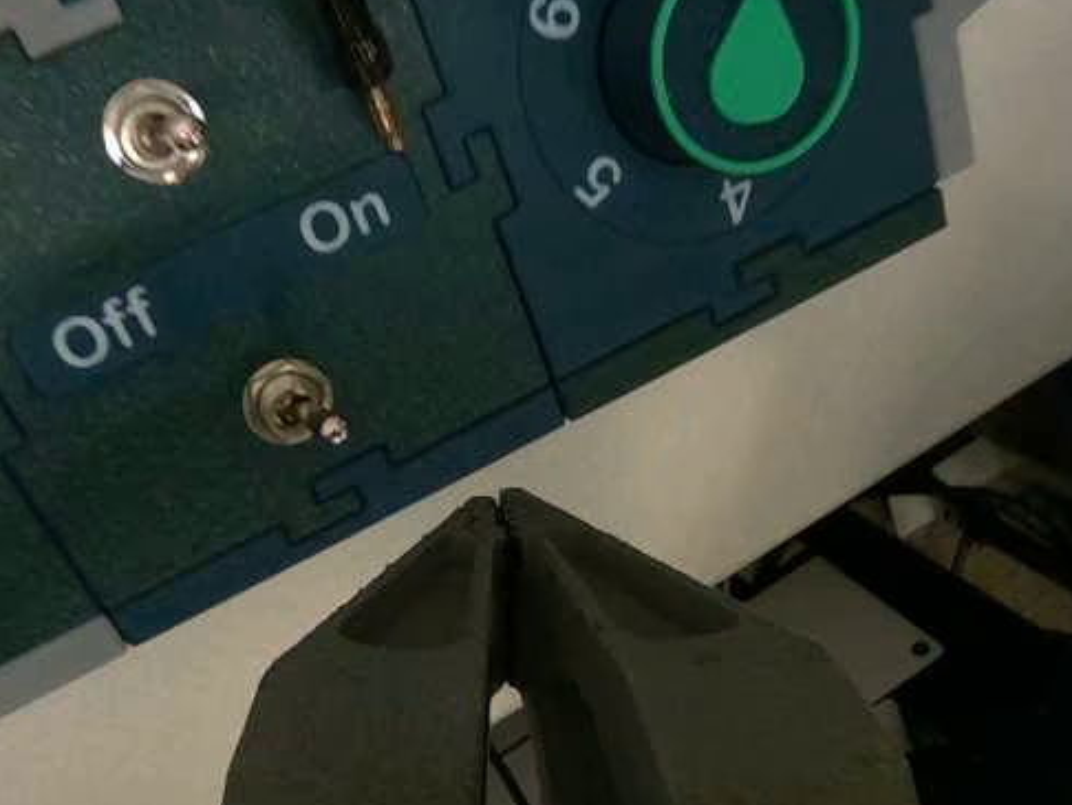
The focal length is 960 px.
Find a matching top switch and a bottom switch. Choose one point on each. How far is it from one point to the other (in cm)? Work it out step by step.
Matching top switch: pixel (153, 135), depth ≈ 16.0 cm
Bottom switch: pixel (283, 406), depth ≈ 17.9 cm
Offset in the image plane ≈ 5.0 cm
Depth offset = 17.9 − 16.0 = 1.9 cm
Straight-line distance = √(offset in the image plane² + depth offset²) = √(5.0² + 1.9²) = 5.3 cm
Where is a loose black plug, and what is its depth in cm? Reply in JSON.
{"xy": [354, 29], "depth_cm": 14.9}
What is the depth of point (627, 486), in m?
0.32
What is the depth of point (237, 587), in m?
0.19
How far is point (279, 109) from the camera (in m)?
0.17
